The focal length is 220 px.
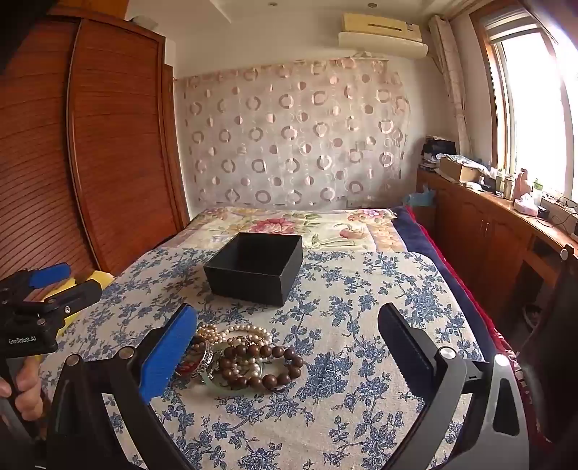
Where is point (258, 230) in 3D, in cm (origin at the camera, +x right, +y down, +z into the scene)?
(-17.6, -7.7, 130.4)

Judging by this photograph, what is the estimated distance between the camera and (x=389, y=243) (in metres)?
1.041

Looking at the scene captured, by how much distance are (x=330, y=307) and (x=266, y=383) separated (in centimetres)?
14.8

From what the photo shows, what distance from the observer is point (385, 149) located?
1.832 meters

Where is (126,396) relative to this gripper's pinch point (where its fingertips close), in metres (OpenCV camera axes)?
(-0.049, 0.009, -0.088)

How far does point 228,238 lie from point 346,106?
1.599 m

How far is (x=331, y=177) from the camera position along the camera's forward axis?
205.9 cm

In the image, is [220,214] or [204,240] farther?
[220,214]

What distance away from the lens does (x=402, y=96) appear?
5.159 feet

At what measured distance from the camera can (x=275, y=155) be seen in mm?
2023

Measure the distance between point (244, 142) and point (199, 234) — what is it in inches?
48.48

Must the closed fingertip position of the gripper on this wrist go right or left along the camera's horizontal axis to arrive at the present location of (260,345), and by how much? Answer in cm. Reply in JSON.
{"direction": "left", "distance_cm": 3.2}

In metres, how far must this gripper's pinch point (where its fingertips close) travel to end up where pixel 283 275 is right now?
0.170

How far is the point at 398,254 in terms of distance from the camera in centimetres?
41.2

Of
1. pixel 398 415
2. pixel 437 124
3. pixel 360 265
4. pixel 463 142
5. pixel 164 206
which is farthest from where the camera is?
pixel 437 124

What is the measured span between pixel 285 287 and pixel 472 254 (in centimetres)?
146.5

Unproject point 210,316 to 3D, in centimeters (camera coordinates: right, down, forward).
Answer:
(-11.5, 10.8, 30.4)

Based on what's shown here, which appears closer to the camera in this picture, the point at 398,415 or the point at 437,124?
the point at 398,415

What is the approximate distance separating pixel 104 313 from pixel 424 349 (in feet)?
1.521

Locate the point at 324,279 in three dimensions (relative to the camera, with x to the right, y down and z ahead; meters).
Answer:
(0.061, 0.060, 0.367)

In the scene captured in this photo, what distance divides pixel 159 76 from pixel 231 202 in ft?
4.954

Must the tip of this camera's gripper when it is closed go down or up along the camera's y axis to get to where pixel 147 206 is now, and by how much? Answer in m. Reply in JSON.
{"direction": "up", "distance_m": 0.249}

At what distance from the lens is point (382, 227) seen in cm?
122.0

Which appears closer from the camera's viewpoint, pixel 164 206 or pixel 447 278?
pixel 447 278

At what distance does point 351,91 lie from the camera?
5.397ft

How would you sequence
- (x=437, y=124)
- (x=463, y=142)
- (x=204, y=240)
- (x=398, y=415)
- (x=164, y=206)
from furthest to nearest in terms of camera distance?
(x=437, y=124)
(x=463, y=142)
(x=164, y=206)
(x=204, y=240)
(x=398, y=415)

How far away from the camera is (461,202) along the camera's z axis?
121.0 centimetres
